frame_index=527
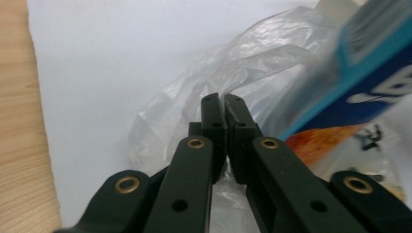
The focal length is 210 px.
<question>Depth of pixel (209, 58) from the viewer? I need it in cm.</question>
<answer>28.5 centimeters</answer>
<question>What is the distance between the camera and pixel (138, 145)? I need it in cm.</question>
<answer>20.4 centimeters</answer>
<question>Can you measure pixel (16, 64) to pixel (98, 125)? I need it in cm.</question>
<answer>13.2 centimeters</answer>
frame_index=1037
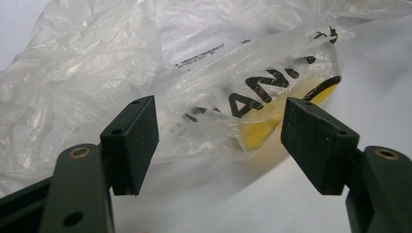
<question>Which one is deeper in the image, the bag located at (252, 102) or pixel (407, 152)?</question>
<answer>Pixel (407, 152)</answer>
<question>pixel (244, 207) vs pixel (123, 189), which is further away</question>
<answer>Pixel (244, 207)</answer>
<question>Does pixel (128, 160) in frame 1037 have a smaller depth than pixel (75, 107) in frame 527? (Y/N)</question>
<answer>Y</answer>
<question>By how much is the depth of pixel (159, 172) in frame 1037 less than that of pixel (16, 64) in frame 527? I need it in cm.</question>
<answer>8.8 centimeters</answer>
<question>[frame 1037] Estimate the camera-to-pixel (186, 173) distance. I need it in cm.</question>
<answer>15.1 centimeters</answer>
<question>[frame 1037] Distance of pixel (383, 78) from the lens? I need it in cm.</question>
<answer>24.8 centimeters</answer>
